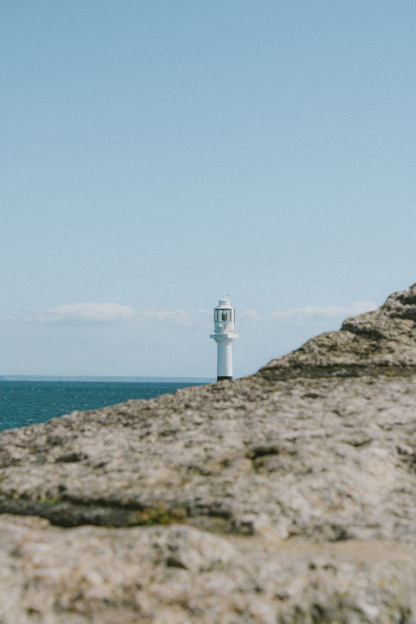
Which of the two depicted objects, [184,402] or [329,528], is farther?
[184,402]

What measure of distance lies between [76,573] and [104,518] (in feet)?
2.76

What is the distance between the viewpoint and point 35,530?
4945 millimetres

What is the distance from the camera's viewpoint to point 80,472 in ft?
18.7

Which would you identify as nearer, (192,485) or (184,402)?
(192,485)

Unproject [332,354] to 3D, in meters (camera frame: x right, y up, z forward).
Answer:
(1.53, -0.52, 7.62)

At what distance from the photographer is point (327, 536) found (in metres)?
4.60

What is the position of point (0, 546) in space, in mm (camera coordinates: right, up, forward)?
(-1482, -1678, 4426)

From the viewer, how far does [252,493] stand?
4.94m

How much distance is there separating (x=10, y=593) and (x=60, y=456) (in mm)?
2206

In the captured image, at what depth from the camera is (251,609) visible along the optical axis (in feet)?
12.4

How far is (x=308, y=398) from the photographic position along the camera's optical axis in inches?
261

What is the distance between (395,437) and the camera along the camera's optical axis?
5.72 metres

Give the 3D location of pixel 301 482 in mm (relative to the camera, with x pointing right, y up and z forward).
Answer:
(766, -1390, 5055)

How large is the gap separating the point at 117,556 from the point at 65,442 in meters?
2.37

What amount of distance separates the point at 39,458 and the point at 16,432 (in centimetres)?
92

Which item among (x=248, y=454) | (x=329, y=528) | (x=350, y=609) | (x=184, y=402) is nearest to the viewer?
(x=350, y=609)

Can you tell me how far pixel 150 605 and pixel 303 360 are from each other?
4.19m

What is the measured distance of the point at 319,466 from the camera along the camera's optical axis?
521cm

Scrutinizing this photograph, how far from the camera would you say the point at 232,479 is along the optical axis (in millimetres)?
5145

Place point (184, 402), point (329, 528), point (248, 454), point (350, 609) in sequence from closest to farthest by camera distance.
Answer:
point (350, 609) < point (329, 528) < point (248, 454) < point (184, 402)

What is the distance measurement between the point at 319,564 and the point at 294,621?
0.42 metres

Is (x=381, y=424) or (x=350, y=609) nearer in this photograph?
(x=350, y=609)
